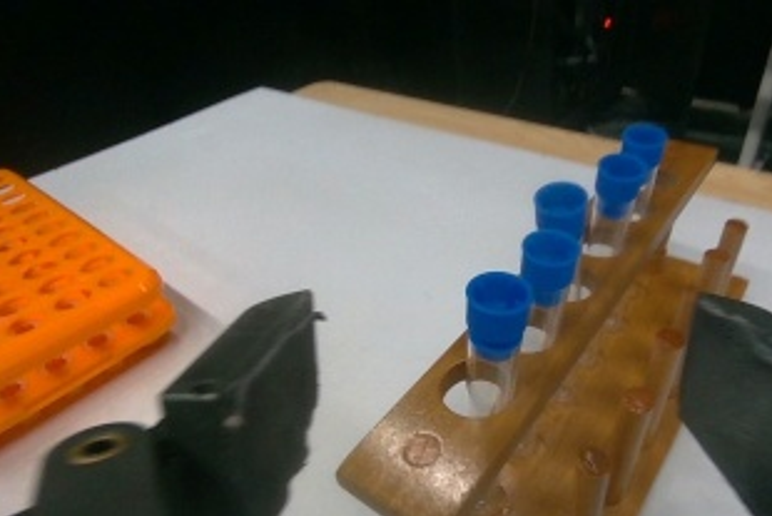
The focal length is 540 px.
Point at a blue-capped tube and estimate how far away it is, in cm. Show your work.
Location: (499, 292)
Endpoints: (469, 344), (519, 344)
Size in pixels = 519 - 469 = 50 px
True size: about 1.3 cm
Distance from the camera = focal length * true size / size in pixels = 540 * 1.3 / 50 = 14.0 cm
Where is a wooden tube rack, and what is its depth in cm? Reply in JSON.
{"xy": [474, 479], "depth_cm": 13.9}
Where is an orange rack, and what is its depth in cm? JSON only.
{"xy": [43, 305], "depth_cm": 27.4}
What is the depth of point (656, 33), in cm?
176.0
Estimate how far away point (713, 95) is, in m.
2.00
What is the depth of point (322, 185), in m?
0.46
